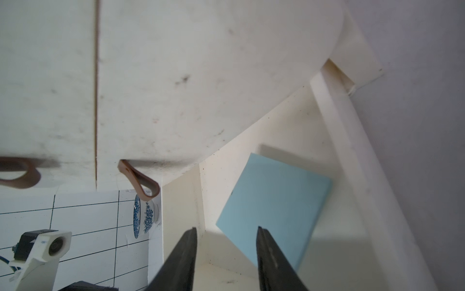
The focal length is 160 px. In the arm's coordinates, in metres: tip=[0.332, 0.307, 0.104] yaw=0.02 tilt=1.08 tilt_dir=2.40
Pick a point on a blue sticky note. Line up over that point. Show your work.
Blue sticky note: pixel (274, 209)
Where the gripper would land: (289, 222)
Gap right in the picture ≈ -0.014 m
Gap up in the picture ≈ 0.008 m
Picture right, in the arm's axes = (cos(yaw), sin(yaw)) = (cos(0.02), sin(0.02)) = (1.000, 0.020)
Picture up, in the arm's axes = (-sin(yaw), cos(yaw)) = (-0.020, 1.000)
Move = gap right · picture right + gap up · picture up = -0.014 · (1.000, 0.020) + 0.008 · (-0.020, 1.000) = (-0.014, 0.008) m
Target = tip + move = (0.332, 0.307) + (-0.014, 0.008) = (0.318, 0.315) m
Length of the move = √((-0.014)² + 0.008²) = 0.016 m
Lined up to begin with (within 0.02 m)? 0.016 < 0.02, so yes
